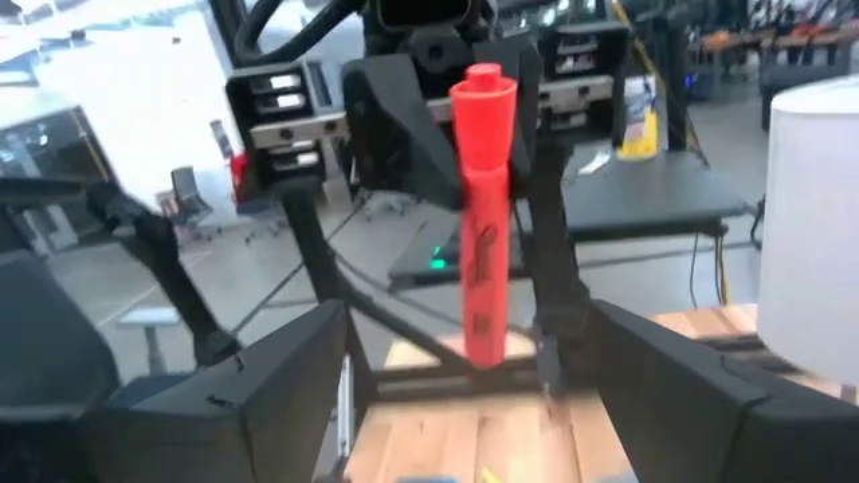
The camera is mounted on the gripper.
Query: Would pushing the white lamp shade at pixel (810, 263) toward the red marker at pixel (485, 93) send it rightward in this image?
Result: no
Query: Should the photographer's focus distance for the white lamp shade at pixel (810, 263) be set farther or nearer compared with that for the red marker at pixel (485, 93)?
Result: farther
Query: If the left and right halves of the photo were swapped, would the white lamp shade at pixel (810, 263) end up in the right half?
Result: no
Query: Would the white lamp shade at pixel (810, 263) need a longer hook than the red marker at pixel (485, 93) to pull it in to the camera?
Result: yes
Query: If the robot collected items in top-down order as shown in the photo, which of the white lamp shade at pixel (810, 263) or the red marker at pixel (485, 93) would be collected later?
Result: the white lamp shade
